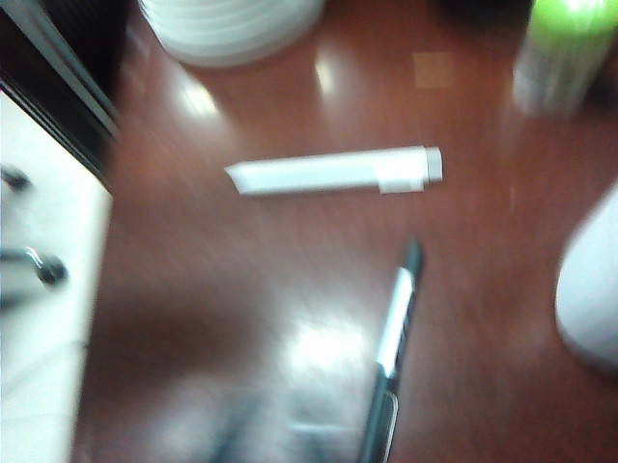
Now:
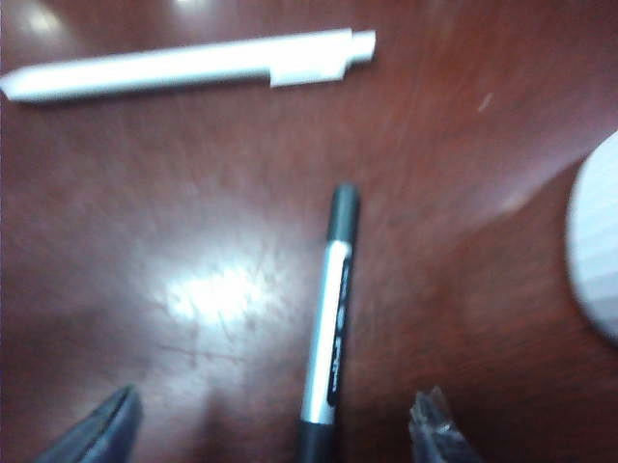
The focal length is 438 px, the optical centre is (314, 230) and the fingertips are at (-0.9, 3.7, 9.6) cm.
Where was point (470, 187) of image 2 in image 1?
[498, 254]
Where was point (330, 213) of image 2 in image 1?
[404, 252]
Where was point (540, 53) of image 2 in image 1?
[556, 169]
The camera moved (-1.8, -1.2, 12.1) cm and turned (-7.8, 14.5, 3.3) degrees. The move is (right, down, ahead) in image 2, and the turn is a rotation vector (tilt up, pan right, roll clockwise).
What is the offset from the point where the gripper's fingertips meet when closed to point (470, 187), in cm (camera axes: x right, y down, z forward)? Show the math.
Match in image 1: (498, 254)
Lens distortion: small
Corrected for the turn = (498, 254) rotated by (7.8, -14.5, -3.3) degrees = (377, 188)
Shift in x = 377 - 470 = -93 px
Pixels from centre = 377 - 314 = 63 px
Depth = (focal length · move right - pixels from centre · move ahead) / shift = (438 · (-1.8) - 63 · 12.1) / (-93) = (-788.4 - 762.3) / (-93) = -1550.7 / (-93) = 16.7 cm
Right of the camera = (x - centre x) · depth / focal length = (470 - 314) · 16.7 / 438 = 5.9 cm
Down from the camera = (y - centre y) · depth / focal length = (187 - 230) · 16.7 / 438 = -1.6 cm
From the fingertips = (right, down, depth) - fingertips = (5.9, -1.6, 16.7) - (-0.9, 3.7, 9.6) = (6.8, -5.3, 7.1) cm
If I closed now, would that point be between the fingertips? no
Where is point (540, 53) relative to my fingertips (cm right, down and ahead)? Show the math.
Match in image 1: (556, 169)
Lens distortion: small
Corrected for the turn = (556, 169) rotated by (7.8, -14.5, -3.3) degrees = (426, 106)
Shift in x = 426 - 540 = -114 px
Pixels from centre = 426 - 314 = 112 px
Depth = (focal length · move right - pixels from centre · move ahead) / shift = (438 · (-1.8) - 112 · 12.1) / (-114) = (-788.4 - 1355.2) / (-114) = -2143.6 / (-114) = 18.8 cm
Right of the camera = (x - centre x) · depth / focal length = (540 - 314) · 18.8 / 438 = 9.7 cm
Down from the camera = (y - centre y) · depth / focal length = (53 - 230) · 18.8 / 438 = -7.6 cm
From the fingertips = (right, down, depth) - fingertips = (9.7, -7.6, 18.8) - (-0.9, 3.7, 9.6) = (10.6, -11.3, 9.2) cm
If I closed now, would that point be between the fingertips? no
